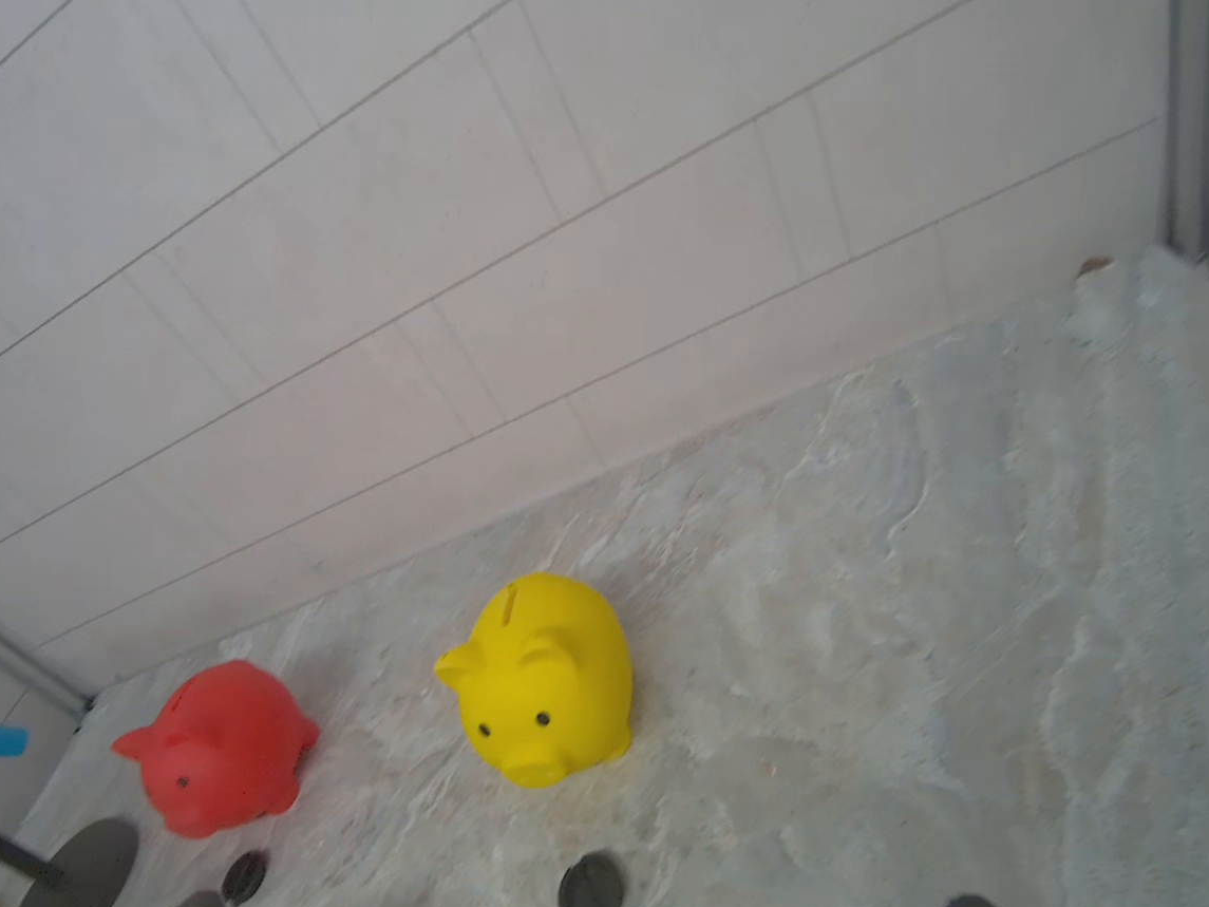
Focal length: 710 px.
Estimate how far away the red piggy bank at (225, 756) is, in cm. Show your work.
True size ~ 10.8 cm
Endpoints: (175, 693), (271, 813)
Apparent size = sqrt((271 - 175)**2 + (813 - 693)**2) = 154 px
Depth = focal length * true size / apparent size = 710 * 10.8 / 154 = 49.8 cm
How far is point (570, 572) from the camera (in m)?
0.566
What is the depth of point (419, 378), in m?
0.608
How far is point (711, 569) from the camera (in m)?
0.495
